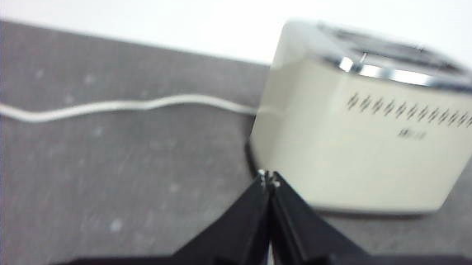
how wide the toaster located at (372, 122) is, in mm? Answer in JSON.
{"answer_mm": 243}
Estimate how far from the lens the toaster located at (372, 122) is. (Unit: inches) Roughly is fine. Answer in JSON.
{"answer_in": 14}
